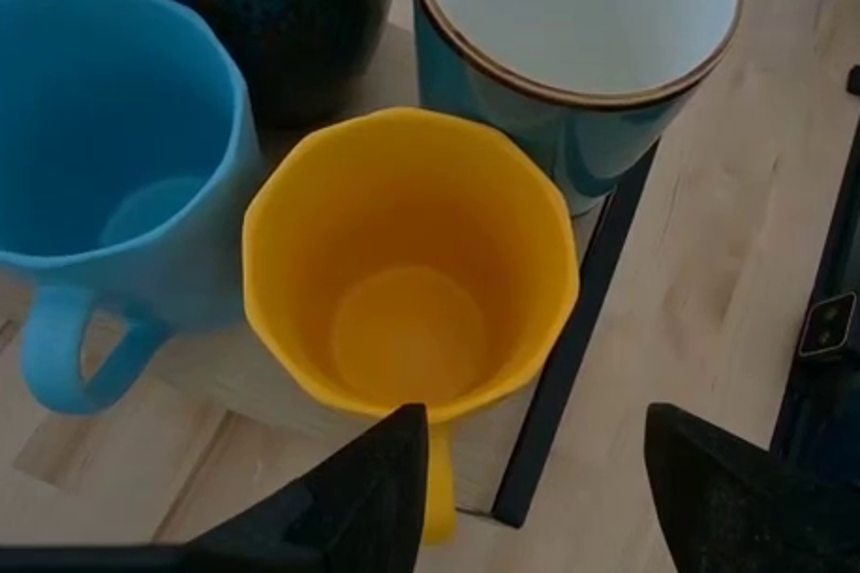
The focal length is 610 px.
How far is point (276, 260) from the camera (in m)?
0.169
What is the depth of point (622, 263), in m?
0.445
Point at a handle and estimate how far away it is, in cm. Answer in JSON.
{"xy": [64, 303], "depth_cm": 15.4}
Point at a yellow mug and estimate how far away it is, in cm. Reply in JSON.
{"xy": [412, 282], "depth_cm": 23.9}
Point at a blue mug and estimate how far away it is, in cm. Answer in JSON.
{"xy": [569, 62], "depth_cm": 15.8}
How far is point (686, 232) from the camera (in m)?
0.460
